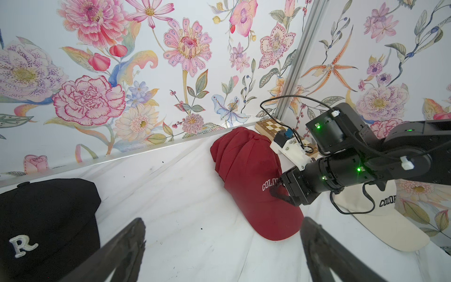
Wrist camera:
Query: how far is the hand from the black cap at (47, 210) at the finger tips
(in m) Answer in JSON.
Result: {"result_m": 0.363}
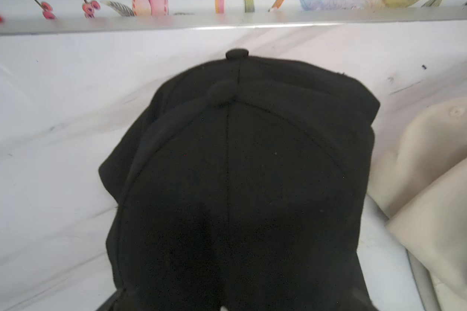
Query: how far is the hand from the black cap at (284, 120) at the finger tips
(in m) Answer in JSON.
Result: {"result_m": 0.075}
